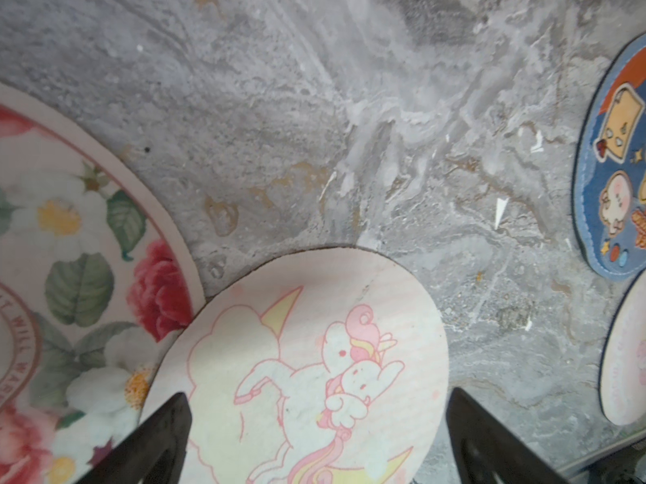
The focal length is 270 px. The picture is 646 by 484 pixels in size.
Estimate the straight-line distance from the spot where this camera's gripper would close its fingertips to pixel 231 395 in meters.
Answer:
0.06

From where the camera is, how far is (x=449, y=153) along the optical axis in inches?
5.96

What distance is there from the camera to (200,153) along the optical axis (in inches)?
4.22

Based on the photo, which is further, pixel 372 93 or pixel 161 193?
pixel 372 93

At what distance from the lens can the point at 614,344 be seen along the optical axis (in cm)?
25.2

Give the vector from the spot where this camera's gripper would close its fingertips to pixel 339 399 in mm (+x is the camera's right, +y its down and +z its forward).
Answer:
(10, 31, 56)

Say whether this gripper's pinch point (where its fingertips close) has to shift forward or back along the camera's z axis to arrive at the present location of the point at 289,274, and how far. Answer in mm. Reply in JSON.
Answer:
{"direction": "forward", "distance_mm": 33}

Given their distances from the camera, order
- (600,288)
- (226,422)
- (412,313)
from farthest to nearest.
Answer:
(600,288)
(412,313)
(226,422)

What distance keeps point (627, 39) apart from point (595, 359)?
0.792 feet

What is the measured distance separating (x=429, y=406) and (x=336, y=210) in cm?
13.9

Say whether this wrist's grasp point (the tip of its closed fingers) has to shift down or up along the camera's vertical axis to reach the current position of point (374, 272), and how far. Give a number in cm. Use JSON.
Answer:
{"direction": "up", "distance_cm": 3.6}

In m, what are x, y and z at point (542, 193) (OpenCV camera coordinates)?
(0.148, -0.031, 0.185)

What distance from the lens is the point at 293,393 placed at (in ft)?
0.46

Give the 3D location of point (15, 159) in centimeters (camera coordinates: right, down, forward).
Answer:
(-10.1, -2.6, 8.8)

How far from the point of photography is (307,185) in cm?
12.5

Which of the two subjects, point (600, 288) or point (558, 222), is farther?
point (600, 288)

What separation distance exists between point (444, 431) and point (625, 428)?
279 mm

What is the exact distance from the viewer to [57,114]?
3.53 inches

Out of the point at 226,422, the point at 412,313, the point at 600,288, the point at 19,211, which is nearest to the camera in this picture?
the point at 19,211

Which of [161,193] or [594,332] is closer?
[161,193]

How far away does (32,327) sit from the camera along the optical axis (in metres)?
0.10

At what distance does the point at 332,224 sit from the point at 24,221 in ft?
0.37

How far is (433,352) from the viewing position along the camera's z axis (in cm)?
17.1

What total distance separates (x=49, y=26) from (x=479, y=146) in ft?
0.63

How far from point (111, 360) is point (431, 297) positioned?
160 mm

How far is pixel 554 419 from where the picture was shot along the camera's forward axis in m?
0.24

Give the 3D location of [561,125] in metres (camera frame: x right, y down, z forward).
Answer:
(0.157, -0.072, 0.181)
